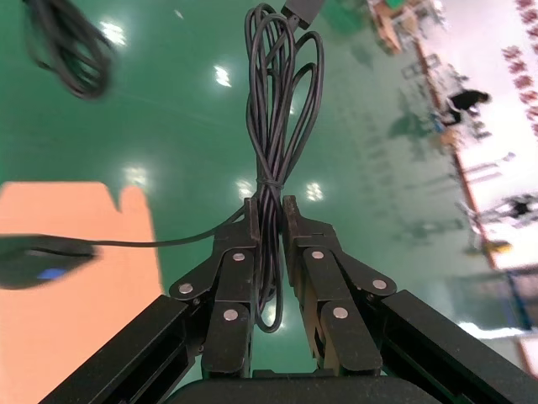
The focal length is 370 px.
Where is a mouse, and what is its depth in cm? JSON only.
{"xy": [23, 261], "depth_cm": 46.7}
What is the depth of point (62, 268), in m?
0.50
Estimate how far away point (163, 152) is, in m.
0.74
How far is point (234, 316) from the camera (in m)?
0.09
